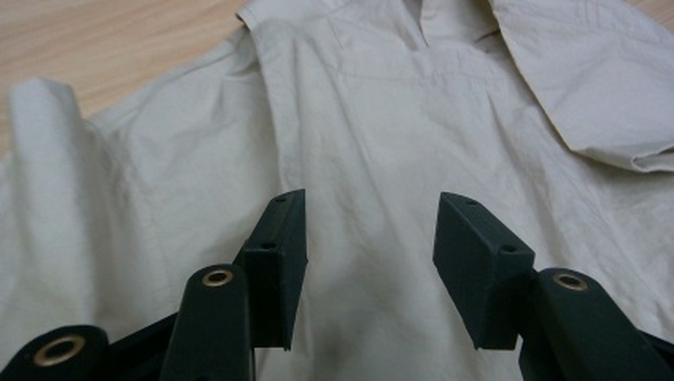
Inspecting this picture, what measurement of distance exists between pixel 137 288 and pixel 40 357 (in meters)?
0.067

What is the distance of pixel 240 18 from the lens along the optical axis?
19.6 cm

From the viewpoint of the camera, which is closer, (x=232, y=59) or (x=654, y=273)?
(x=654, y=273)

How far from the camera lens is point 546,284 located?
6.5 centimetres

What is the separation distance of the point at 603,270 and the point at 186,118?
0.201 metres

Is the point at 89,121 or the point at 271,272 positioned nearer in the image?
the point at 271,272

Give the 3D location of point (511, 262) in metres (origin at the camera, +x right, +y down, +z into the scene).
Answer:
(0.036, 0.015, 0.069)

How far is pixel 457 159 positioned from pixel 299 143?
0.079 m

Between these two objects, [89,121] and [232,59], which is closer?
[89,121]

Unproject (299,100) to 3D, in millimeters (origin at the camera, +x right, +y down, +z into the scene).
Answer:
(-19, -48, 185)

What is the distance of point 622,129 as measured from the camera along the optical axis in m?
0.179

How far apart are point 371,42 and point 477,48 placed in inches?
2.72

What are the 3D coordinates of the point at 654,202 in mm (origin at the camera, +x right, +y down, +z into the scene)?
(150, 6, 161)

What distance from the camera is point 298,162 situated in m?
0.163

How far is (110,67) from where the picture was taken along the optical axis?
0.655 feet

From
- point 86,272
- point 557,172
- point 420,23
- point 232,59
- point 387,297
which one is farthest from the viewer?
point 420,23

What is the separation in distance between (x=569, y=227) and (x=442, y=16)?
16.3 centimetres

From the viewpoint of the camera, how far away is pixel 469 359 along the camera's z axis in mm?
120

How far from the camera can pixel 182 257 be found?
0.132 metres

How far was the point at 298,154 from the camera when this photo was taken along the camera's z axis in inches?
6.54

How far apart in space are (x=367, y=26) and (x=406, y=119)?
8.5cm

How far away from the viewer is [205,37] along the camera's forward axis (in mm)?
220

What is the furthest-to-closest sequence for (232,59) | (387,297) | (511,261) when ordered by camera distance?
1. (232,59)
2. (387,297)
3. (511,261)
